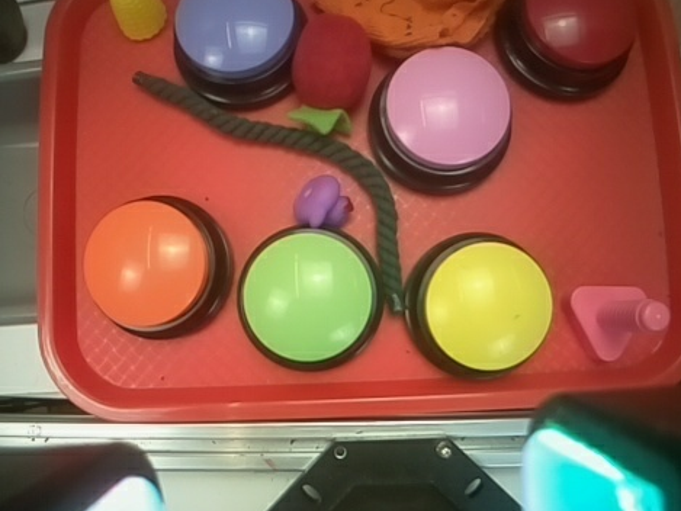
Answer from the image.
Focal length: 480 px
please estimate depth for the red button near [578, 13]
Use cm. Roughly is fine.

around 27 cm

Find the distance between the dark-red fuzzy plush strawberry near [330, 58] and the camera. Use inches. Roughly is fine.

around 10 in

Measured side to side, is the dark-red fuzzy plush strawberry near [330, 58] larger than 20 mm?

yes

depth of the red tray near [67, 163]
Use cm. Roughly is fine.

around 29 cm

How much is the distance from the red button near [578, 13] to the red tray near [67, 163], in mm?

around 322 mm

